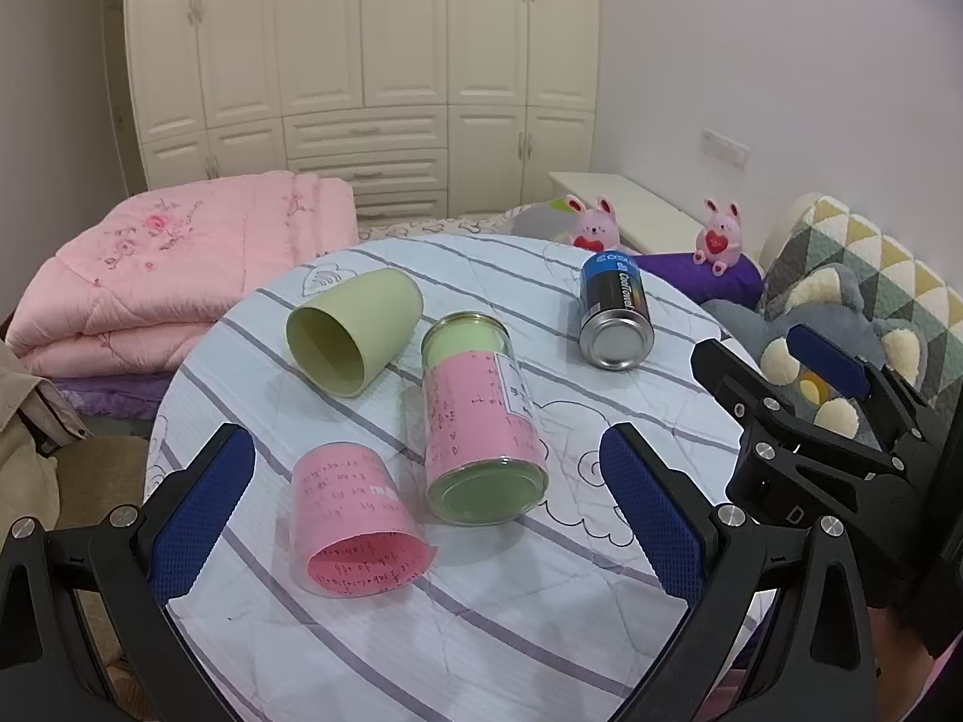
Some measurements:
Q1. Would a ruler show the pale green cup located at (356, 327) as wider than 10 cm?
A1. nope

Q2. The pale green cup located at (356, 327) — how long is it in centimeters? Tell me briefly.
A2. It measures roughly 11.7 cm.

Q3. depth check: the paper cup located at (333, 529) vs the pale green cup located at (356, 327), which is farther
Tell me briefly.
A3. Probably the pale green cup.

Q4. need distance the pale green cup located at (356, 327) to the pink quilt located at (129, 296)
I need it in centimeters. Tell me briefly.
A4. About 73.6 cm apart.

